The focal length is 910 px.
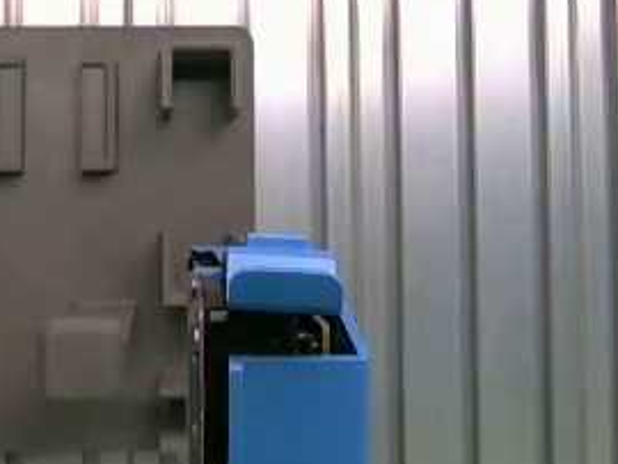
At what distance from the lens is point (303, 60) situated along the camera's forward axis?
1.556ft

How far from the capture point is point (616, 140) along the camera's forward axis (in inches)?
19.72

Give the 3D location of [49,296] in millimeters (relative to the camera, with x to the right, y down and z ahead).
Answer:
(-132, 32, 450)

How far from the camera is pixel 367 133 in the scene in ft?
1.575

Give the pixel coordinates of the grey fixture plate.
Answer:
(53, 241)

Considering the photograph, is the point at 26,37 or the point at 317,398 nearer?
the point at 317,398

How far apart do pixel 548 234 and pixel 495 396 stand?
0.296 feet

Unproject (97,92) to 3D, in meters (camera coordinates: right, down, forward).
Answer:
(-0.106, -0.070, 0.443)

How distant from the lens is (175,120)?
0.456 meters

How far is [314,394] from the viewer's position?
4.88 inches

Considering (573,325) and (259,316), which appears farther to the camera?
(573,325)

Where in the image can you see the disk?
[291, 410]

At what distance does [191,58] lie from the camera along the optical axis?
44.2 cm

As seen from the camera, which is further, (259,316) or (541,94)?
(541,94)

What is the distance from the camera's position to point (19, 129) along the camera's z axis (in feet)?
1.440

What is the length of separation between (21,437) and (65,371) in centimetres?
15.5

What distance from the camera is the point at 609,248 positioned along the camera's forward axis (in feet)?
1.647

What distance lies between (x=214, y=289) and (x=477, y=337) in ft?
1.218

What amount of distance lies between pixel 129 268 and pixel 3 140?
9.0 centimetres
